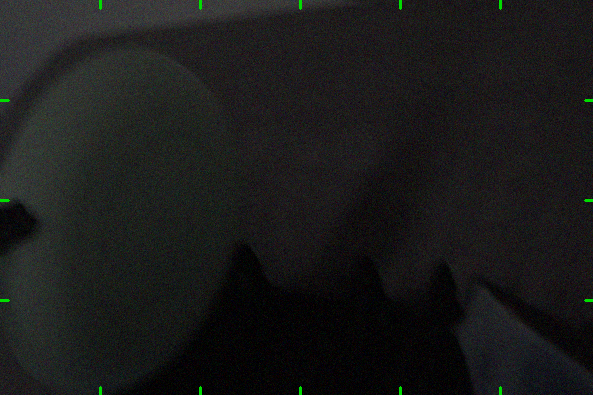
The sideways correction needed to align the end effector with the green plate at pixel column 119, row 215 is 5.3 cm left.
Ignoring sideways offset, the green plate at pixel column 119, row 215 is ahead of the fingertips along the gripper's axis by 26.2 cm.
